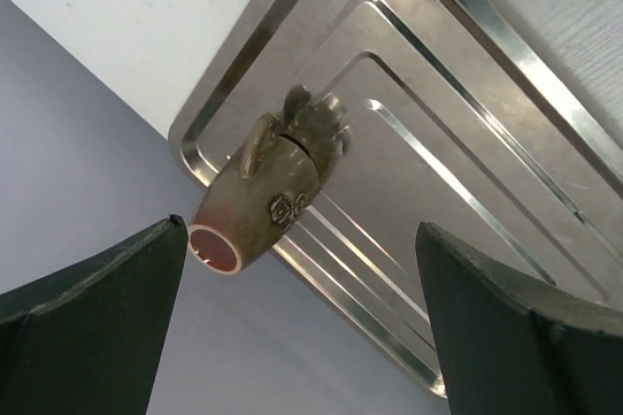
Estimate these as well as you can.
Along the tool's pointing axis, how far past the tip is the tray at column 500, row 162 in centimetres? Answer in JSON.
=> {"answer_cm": 8.9}
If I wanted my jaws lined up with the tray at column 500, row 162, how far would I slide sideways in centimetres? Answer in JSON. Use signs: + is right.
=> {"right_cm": 10.9}
